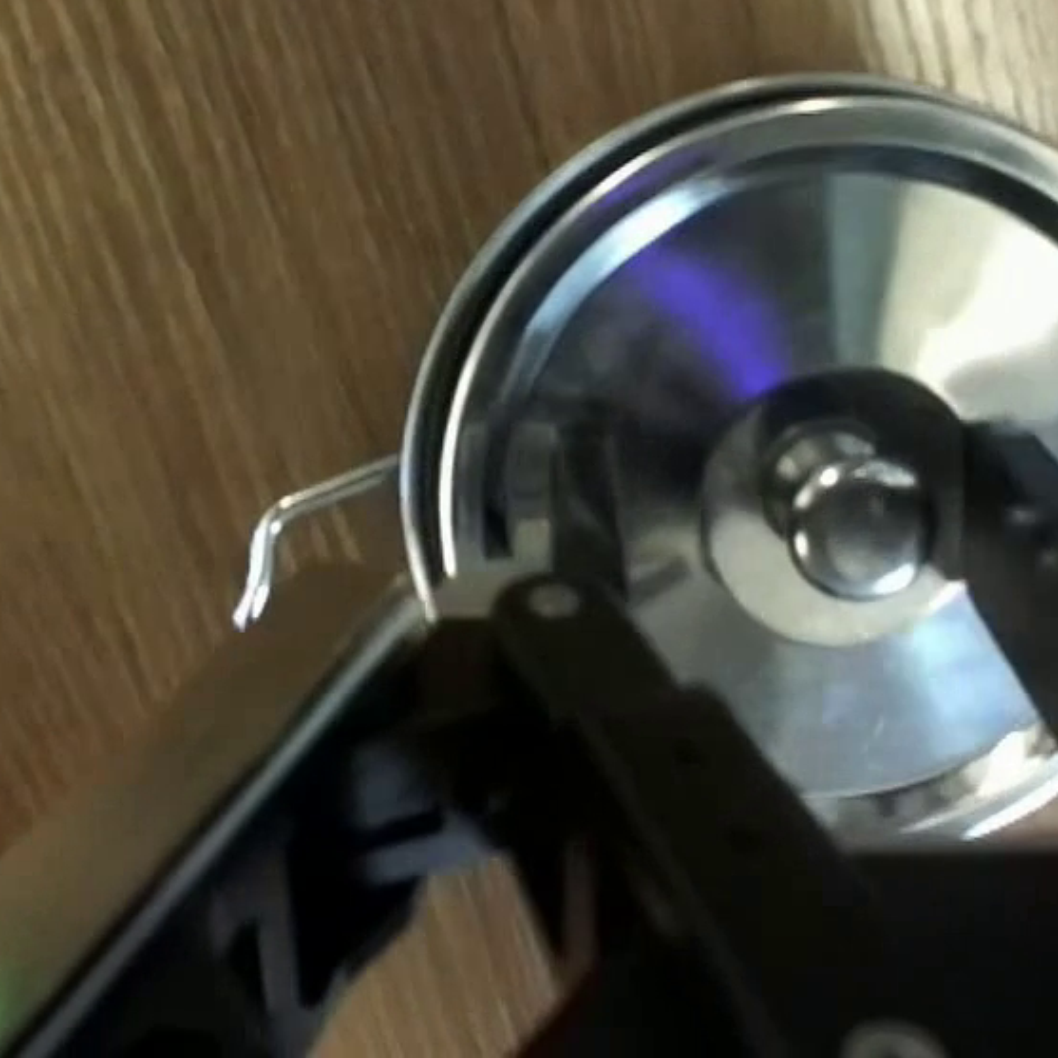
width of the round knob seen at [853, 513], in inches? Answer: ~0.6 inches
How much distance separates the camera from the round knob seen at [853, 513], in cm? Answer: ~16.1 centimeters
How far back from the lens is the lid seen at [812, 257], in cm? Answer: ~16.9 centimeters
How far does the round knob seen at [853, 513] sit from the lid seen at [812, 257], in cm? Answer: ~3.1 centimeters
